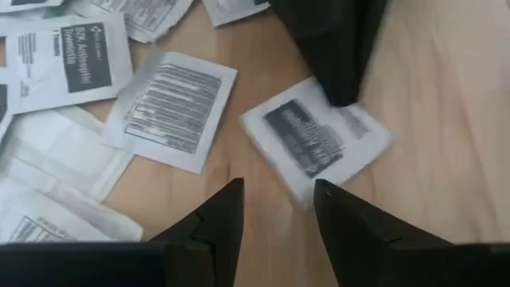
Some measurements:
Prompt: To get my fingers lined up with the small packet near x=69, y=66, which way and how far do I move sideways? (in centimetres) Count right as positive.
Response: -10.4

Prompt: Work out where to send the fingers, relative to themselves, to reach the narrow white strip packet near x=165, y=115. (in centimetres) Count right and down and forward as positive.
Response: -5.5, -2.5, +2.2

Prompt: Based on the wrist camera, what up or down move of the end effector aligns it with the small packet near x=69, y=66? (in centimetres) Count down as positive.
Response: -4.6

